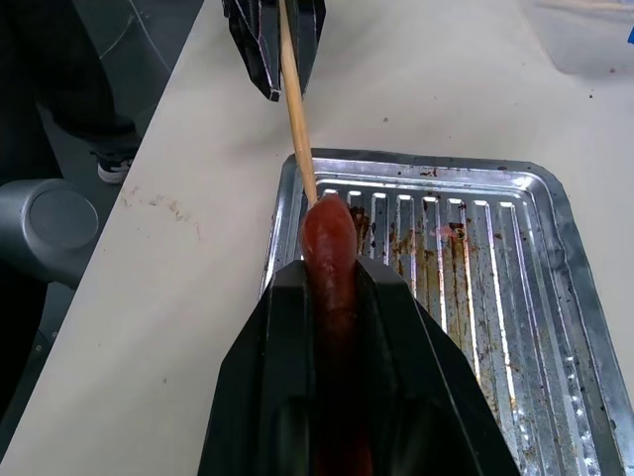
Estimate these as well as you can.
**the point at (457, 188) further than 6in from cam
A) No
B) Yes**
B

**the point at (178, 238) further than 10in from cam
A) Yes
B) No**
B

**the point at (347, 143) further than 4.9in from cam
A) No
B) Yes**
B

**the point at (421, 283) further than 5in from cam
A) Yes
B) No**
A

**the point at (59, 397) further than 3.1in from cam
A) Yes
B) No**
A

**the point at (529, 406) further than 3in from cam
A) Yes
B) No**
A

